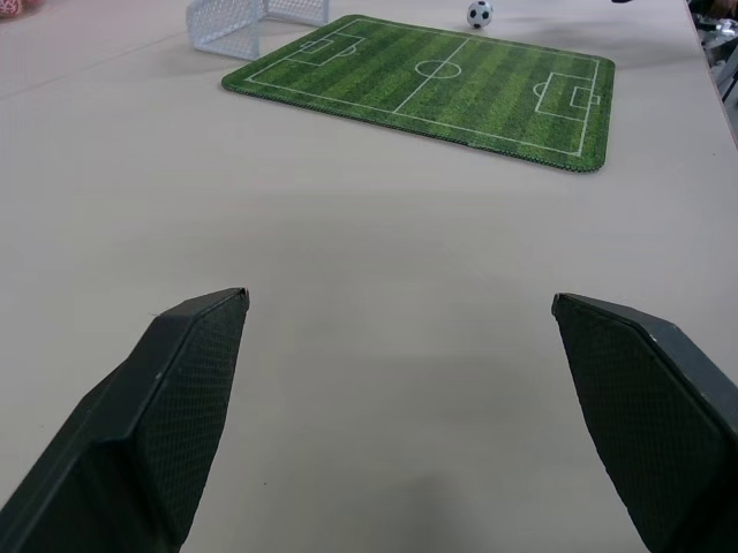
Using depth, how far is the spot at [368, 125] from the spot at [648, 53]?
Approximately 27.2 cm
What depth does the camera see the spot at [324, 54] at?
Approximately 33.1 cm
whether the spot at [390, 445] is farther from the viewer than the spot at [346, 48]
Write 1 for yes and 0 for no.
0
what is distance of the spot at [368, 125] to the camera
Approximately 26.0 cm
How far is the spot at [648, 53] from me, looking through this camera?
Approximately 36.8 cm
